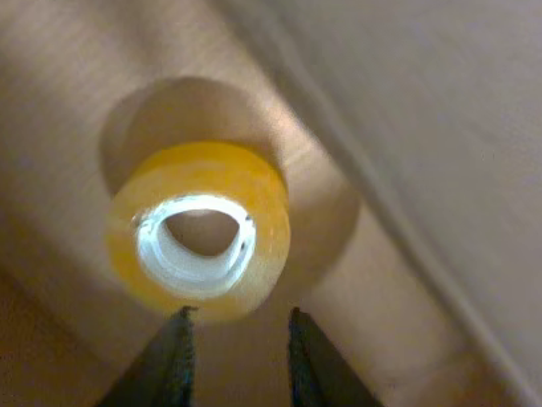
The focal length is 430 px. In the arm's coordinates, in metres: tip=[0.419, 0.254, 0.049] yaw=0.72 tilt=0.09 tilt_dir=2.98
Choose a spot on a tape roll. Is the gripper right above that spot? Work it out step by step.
Tape roll: at (207, 175)
Where the gripper would land: (249, 251)
Offset right in the image ≈ -0.012 m
Offset up in the image ≈ 0.023 m
Image right, in the arm's axes = (cos(yaw), sin(yaw)) = (cos(0.72), sin(0.72)) = (0.752, 0.659)
Image up, in the arm's axes = (-sin(yaw), cos(yaw)) = (-0.659, 0.752)
Move = offset right × image right + offset up × image up = -0.012 × (0.752, 0.659) + 0.023 × (-0.659, 0.752) = (-0.024, 0.009) m
New position = tip + move = (0.419, 0.254) + (-0.024, 0.009) = (0.395, 0.263) m
Distance to move = √((-0.024)² + 0.009²) = 0.026 m
Lined up (within 0.02 m)? 0.026 ≥ 0.02, so no
